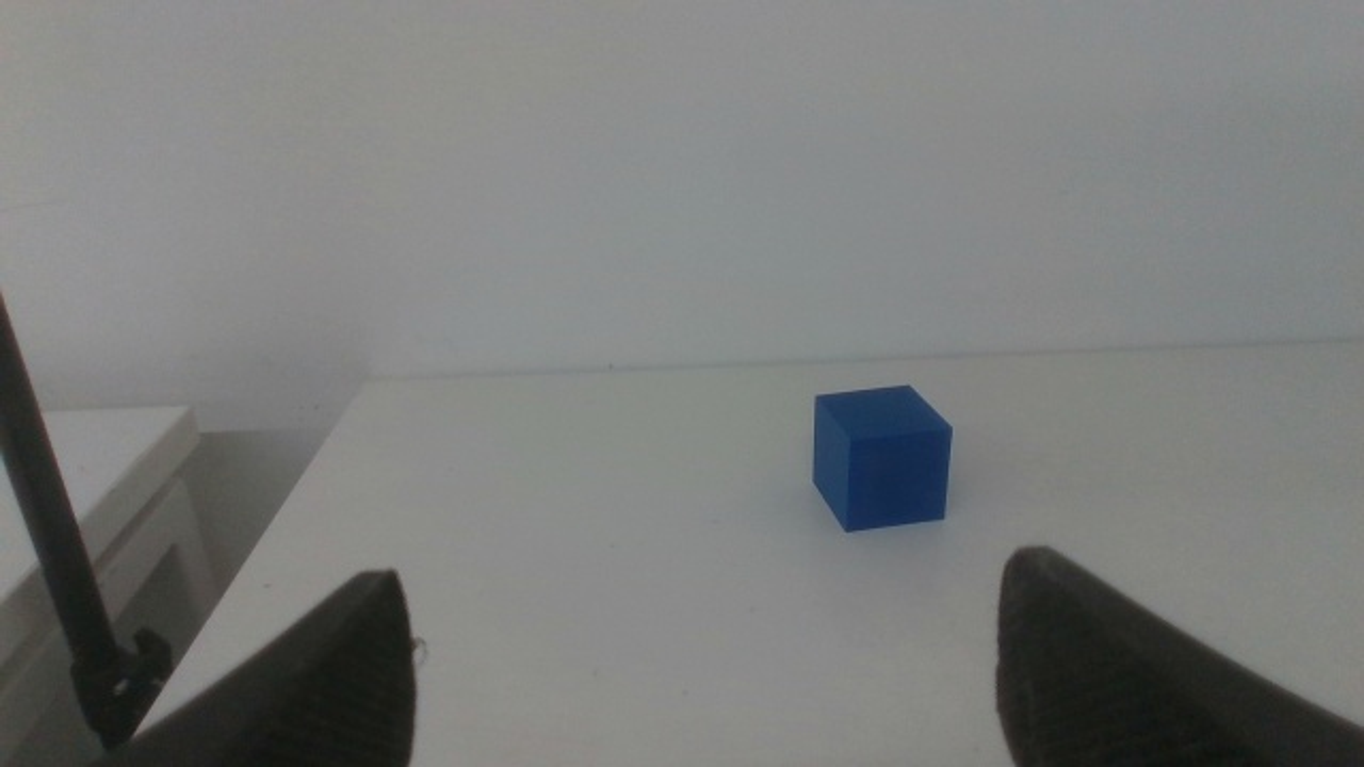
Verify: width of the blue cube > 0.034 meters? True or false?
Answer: True.
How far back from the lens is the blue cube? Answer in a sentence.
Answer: From where the picture was taken, the blue cube is about 0.449 meters away.
